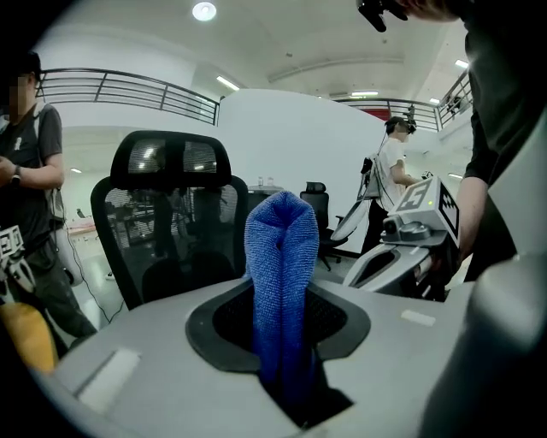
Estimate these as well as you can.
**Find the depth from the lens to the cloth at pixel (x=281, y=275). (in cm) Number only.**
9.0

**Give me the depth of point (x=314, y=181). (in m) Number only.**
1.959

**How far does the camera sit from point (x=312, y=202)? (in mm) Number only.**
1826

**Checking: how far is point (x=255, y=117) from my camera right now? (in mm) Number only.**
2289

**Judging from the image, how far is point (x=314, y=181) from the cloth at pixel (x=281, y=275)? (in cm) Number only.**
204.9

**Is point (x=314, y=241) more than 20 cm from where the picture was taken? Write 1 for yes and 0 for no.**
0

